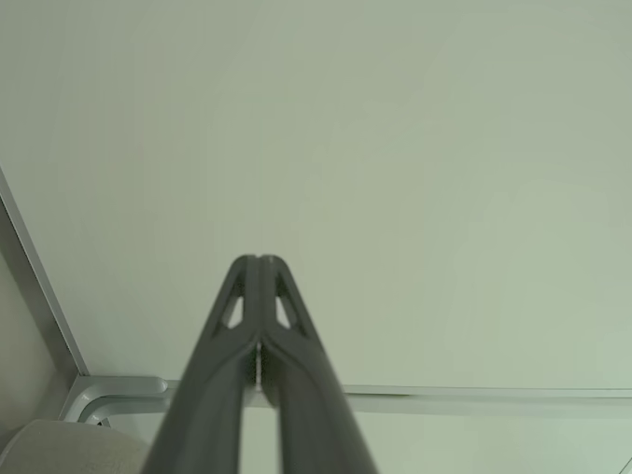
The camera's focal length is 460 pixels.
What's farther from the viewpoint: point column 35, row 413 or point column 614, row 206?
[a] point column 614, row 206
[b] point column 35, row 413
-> [b] point column 35, row 413
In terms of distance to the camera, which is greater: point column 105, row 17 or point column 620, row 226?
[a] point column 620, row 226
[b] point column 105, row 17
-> [a] point column 620, row 226
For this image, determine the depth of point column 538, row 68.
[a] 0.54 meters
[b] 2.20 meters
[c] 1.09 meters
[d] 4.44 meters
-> [a] 0.54 meters
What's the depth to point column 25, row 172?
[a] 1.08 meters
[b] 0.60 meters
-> [b] 0.60 meters
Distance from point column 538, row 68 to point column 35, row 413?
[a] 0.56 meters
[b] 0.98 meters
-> [b] 0.98 meters
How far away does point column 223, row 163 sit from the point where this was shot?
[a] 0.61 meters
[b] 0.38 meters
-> [a] 0.61 meters
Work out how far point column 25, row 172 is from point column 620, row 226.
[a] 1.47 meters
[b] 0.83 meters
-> [b] 0.83 meters
